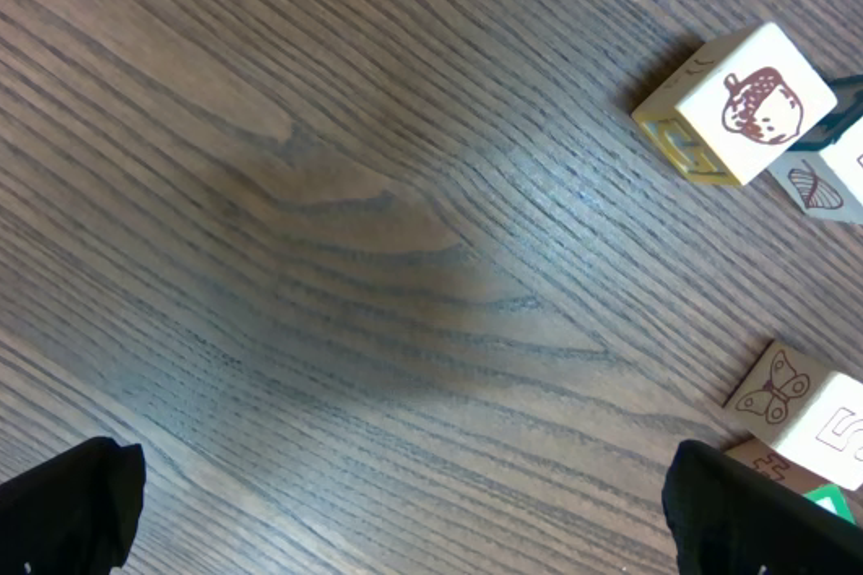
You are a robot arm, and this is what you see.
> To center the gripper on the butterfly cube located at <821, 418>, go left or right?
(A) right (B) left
A
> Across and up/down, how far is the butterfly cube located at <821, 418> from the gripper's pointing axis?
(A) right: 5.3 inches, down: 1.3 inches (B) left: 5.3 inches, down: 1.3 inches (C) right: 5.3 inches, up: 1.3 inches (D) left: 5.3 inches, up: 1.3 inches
A
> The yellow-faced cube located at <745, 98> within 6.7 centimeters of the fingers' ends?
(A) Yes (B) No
B
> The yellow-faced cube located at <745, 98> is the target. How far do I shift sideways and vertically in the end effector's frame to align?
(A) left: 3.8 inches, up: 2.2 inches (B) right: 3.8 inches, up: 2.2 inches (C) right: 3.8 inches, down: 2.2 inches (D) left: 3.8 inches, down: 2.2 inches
B
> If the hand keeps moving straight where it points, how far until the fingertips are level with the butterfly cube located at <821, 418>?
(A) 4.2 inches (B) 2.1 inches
B
